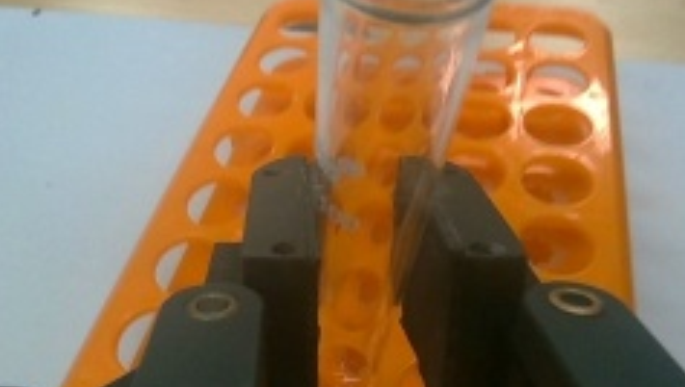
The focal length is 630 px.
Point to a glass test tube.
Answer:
(394,88)

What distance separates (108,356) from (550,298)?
0.107 metres

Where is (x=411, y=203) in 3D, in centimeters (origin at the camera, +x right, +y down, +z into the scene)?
(0.9, 0.1, 8.1)

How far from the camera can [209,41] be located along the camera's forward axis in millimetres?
316

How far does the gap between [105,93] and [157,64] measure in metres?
0.029

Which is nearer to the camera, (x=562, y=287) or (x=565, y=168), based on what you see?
(x=562, y=287)

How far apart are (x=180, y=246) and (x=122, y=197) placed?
0.273 ft

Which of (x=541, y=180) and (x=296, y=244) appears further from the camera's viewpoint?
(x=541, y=180)

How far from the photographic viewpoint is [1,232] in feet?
0.774

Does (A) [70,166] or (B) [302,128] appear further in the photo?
(A) [70,166]

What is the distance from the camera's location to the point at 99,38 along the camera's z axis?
1.059 ft

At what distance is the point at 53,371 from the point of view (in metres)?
0.195

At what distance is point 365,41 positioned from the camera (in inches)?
2.60

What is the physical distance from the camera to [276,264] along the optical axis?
0.077m

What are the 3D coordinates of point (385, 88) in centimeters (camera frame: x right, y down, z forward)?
(0.5, -1.1, 6.9)

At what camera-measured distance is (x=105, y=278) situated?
219 mm

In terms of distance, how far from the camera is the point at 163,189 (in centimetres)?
24.8

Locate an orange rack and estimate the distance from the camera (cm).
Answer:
(567, 180), 17.5 cm

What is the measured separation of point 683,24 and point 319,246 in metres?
0.324
